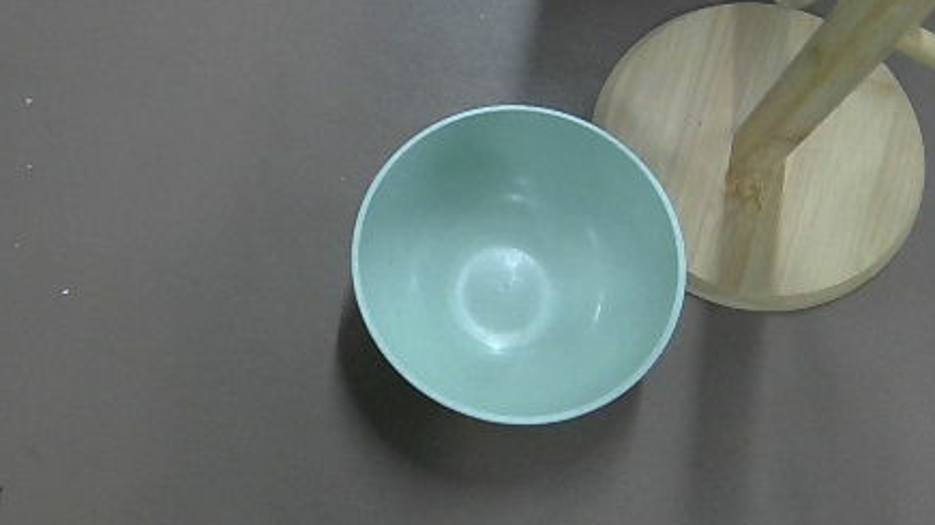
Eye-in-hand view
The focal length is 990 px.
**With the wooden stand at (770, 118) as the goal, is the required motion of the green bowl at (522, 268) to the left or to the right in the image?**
Right.

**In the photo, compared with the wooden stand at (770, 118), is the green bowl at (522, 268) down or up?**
Down.

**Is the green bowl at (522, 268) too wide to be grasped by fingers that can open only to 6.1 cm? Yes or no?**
Yes.

